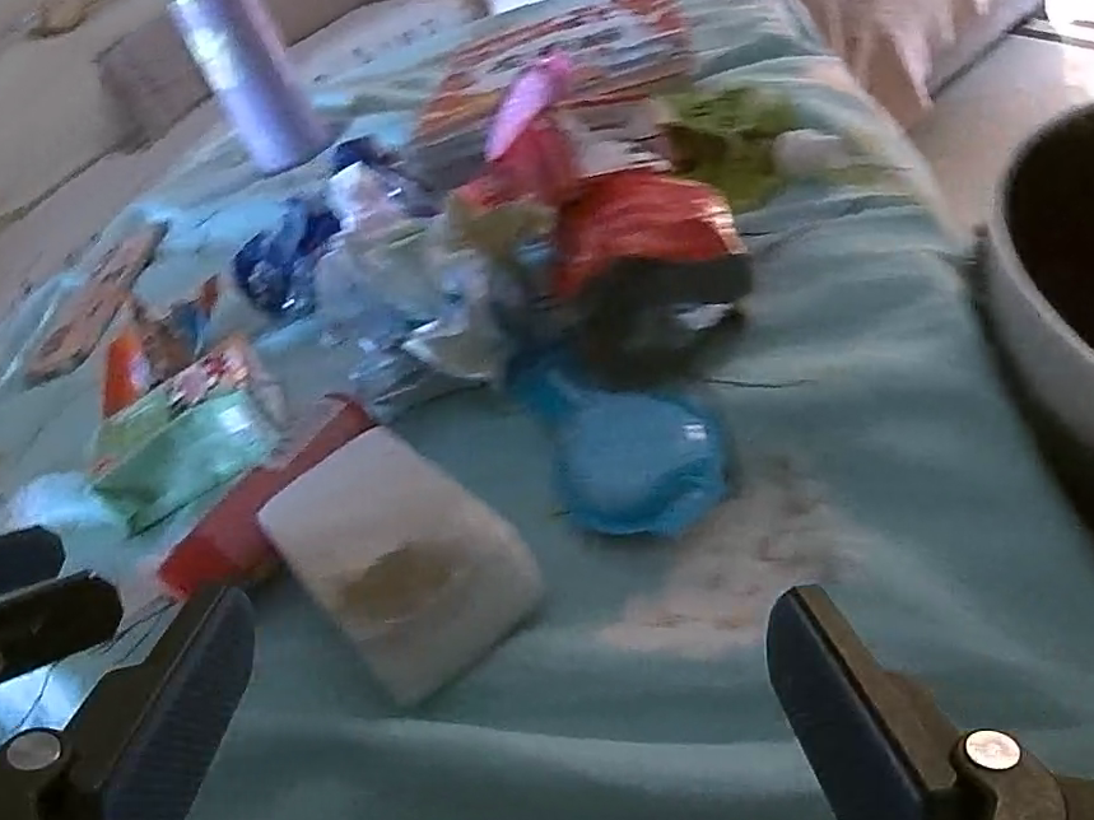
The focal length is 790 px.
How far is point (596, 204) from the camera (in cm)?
24.9
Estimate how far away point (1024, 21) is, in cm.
134.1
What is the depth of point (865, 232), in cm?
25.2
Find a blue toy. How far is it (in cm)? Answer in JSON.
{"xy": [636, 462], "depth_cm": 20.7}
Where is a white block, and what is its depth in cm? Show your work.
Pixel: (400, 564)
Edges: (326, 618), (480, 499)
Span in pixels = sqrt((480 - 326)^2 + (618 - 499)^2) = 195 px
True span ≈ 5.0 cm
Distance = focal length * true span / span in pixels = 790 * 5.0 / 195 = 20.3 cm
